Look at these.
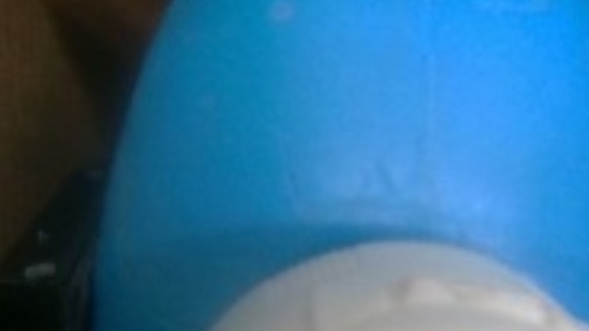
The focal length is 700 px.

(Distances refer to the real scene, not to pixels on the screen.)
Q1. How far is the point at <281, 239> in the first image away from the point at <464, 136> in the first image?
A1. 2.0 cm

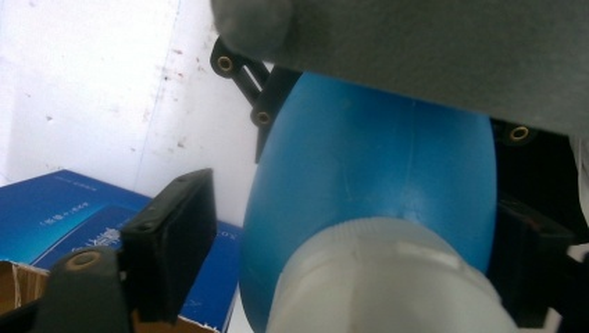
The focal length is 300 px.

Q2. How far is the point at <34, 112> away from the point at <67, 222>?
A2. 16.9 cm

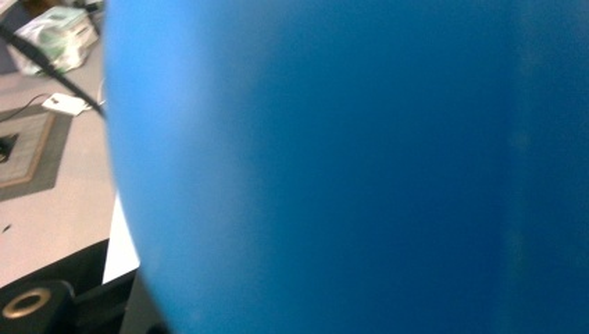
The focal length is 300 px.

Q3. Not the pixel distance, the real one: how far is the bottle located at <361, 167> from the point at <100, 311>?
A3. 6.5 cm

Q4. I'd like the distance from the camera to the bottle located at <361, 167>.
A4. 4.4 cm

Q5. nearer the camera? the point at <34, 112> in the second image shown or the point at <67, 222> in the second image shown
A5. the point at <67, 222> in the second image shown

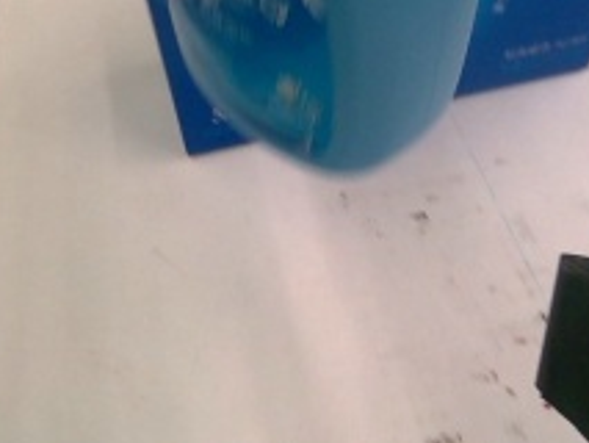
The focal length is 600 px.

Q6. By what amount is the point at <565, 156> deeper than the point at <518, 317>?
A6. 5.4 cm

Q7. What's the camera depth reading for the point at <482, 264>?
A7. 31.8 cm

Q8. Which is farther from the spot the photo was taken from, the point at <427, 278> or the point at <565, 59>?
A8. the point at <565, 59>

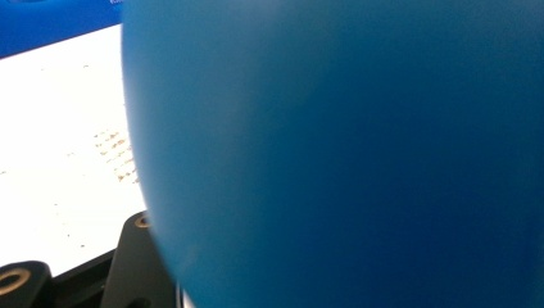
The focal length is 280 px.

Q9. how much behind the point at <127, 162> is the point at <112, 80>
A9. 7.2 cm

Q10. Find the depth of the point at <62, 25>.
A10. 32.6 cm

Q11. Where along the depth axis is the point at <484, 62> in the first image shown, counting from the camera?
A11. 6.7 cm

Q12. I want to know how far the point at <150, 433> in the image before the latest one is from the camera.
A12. 26.9 cm

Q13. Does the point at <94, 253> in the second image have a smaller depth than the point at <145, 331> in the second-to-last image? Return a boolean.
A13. true

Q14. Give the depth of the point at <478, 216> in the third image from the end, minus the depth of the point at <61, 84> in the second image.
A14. -29.7 cm

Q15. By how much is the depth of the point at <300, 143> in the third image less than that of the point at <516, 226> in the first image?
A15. 2.3 cm

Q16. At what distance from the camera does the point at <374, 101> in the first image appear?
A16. 6.5 cm

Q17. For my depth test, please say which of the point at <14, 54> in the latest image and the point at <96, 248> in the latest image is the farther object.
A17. the point at <14, 54> in the latest image

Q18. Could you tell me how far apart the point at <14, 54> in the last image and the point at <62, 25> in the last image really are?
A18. 6.0 cm

